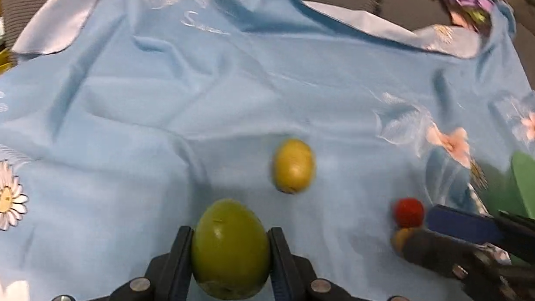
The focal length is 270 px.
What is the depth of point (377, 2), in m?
0.437
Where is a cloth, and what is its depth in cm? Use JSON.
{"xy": [157, 102], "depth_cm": 25.3}
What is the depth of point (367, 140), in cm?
23.7
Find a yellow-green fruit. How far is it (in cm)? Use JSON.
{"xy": [229, 243], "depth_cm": 9.6}
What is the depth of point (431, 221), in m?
0.142
